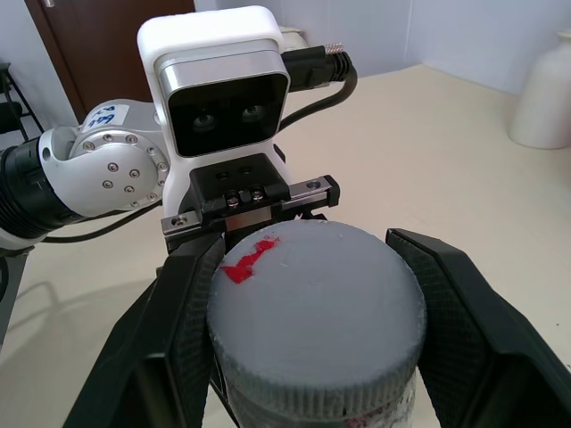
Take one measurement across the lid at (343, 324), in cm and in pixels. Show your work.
True size ≈ 4.4 cm
Endpoints: (208, 324), (426, 324)
Size in the image = 426 - 208 = 218 px
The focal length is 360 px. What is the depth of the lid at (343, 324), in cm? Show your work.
Distance from the camera = focal length × true size / size in the image = 360 × 4.4 / 218 = 7.3 cm
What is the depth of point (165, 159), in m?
0.209
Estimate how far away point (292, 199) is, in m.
0.147
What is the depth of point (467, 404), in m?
0.064
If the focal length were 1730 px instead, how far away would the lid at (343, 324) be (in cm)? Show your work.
Distance from the camera = focal length × true size / size in the image = 1730 × 4.4 / 218 = 34.9 cm
